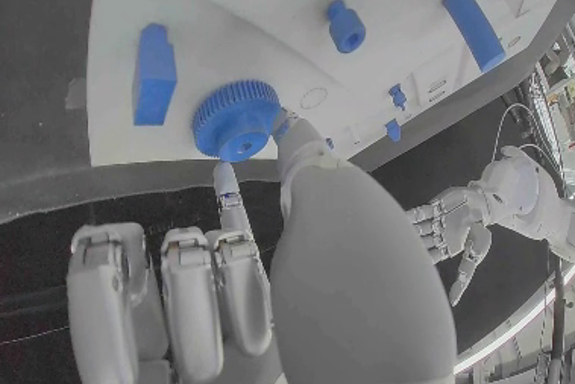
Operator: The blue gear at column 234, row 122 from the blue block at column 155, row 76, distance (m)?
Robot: About 0.061 m
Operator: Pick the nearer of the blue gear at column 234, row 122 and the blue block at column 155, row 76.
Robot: The blue block
